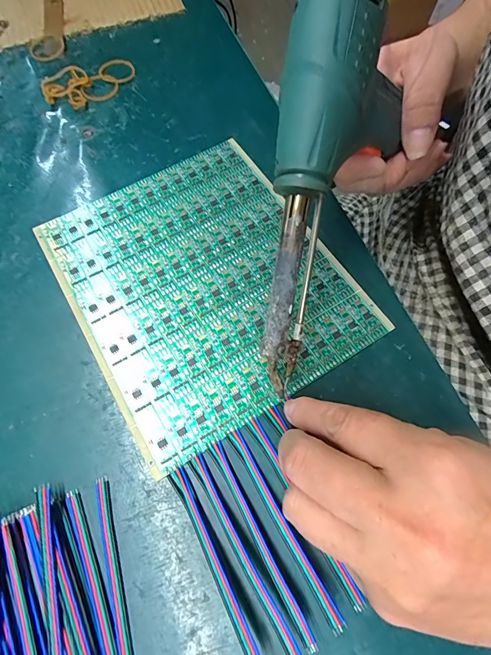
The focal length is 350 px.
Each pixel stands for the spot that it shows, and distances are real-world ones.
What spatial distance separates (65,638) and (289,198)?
22.6 cm

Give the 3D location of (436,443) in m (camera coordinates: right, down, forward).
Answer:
(0.066, 0.040, 0.123)

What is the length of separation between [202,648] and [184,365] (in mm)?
135

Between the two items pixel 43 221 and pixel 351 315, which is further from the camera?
pixel 43 221

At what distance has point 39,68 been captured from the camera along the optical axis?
0.320 metres

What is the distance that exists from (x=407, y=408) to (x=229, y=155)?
22.2cm

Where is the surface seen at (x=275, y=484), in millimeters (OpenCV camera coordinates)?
(16, 84, 189)

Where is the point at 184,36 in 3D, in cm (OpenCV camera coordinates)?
(-6.0, -28.7, 35.0)

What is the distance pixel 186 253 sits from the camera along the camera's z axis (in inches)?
9.58

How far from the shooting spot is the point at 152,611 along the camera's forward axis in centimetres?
16.8

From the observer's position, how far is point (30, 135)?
291 mm

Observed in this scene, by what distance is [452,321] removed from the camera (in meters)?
0.252

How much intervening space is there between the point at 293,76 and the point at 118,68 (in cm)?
23.6

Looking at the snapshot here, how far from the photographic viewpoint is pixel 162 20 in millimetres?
352

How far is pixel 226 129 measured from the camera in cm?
28.9

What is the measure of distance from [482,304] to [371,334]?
67mm

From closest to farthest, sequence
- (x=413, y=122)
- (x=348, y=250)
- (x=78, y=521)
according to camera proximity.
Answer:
(x=78, y=521)
(x=413, y=122)
(x=348, y=250)

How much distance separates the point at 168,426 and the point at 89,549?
68 millimetres

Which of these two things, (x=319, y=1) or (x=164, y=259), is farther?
(x=164, y=259)

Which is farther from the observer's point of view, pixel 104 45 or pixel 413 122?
pixel 104 45

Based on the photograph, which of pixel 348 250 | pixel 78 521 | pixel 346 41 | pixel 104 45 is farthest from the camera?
pixel 104 45

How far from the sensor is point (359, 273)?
0.236m

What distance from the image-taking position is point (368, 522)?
121 mm
